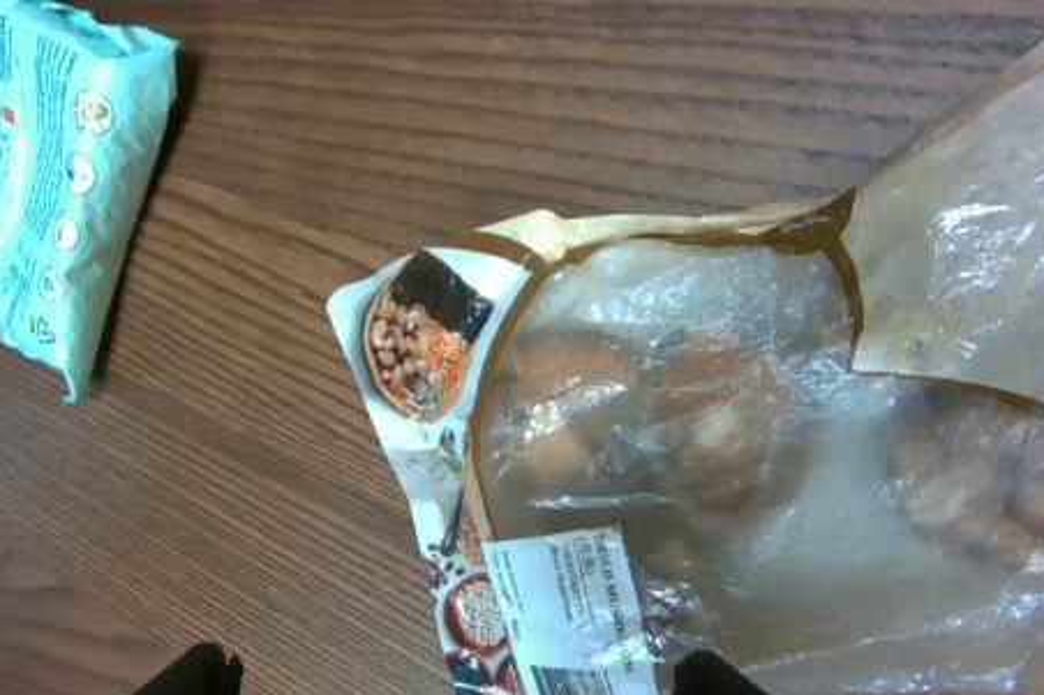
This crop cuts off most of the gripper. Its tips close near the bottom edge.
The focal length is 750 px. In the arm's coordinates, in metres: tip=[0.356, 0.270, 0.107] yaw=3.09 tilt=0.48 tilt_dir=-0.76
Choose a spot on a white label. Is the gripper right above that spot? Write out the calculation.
White label: at (560, 576)
Where the gripper would land: (603, 529)
Gap right in the image ~ -0.009 m
Gap up in the image ~ -0.012 m
Image right, in the arm's axes = (cos(yaw), sin(yaw)) = (cos(3.09), sin(3.09)) = (-0.999, 0.052)
Image up, in the arm's axes = (-sin(yaw), cos(yaw)) = (-0.052, -0.999)
Move = gap right * image right + gap up * image up = -0.009 * (-0.999, 0.052) + (-0.012) * (-0.052, -0.999) = (0.010, 0.012) m
Target = tip + move = (0.356, 0.270) + (0.010, 0.012) = (0.366, 0.282) m
Distance to move = sqrt(0.010**2 + 0.012**2) = 0.016 m
Lined up (within 0.02 m)? 0.016 < 0.02, so yes
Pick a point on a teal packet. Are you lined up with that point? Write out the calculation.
Teal packet: at (72, 79)
Where the gripper would land: (603, 529)
Gap right in the image ~ -0.163 m
Gap up in the image ~ 0.116 m
Image right, in the arm's axes = (cos(yaw), sin(yaw)) = (cos(3.09), sin(3.09)) = (-0.999, 0.052)
Image up, in the arm's axes = (-sin(yaw), cos(yaw)) = (-0.052, -0.999)
Move = gap right * image right + gap up * image up = -0.163 * (-0.999, 0.052) + 0.116 * (-0.052, -0.999) = (0.157, -0.124) m
Target = tip + move = (0.356, 0.270) + (0.157, -0.124) = (0.513, 0.146) m
Distance to move = sqrt(0.157**2 + (-0.124)**2) = 0.200 m
Lined up (within 0.02 m)? 0.200 >= 0.02, so no
